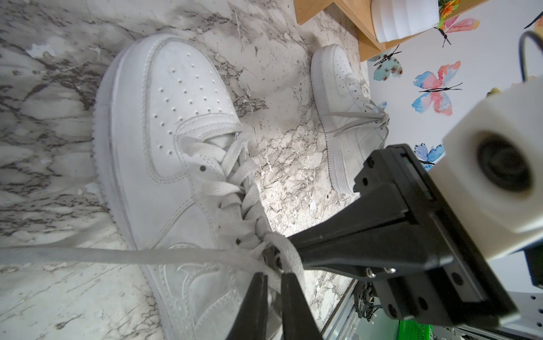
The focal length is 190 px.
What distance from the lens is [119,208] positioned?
12.7 centimetres

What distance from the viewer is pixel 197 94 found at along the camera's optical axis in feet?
0.45

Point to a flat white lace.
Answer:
(289, 258)

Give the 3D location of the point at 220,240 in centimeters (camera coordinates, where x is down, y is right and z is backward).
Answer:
(3.9, -3.3, -11.9)

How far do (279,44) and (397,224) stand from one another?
1.002 ft

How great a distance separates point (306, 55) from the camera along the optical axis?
1.194ft

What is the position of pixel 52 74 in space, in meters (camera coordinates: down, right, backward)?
(-0.061, -0.146, -0.125)

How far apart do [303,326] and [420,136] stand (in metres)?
0.80

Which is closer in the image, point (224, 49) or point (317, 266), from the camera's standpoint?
point (317, 266)

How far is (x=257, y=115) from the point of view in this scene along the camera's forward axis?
0.26 metres

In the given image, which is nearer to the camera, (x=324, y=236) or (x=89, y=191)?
(x=324, y=236)

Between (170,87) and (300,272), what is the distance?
135 mm

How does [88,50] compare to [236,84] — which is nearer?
[88,50]

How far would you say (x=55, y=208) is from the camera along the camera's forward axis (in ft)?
0.40

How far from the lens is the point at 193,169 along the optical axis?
0.13 m

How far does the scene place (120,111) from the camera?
0.12 m

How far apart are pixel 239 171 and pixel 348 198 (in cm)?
40.1

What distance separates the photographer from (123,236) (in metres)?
0.14
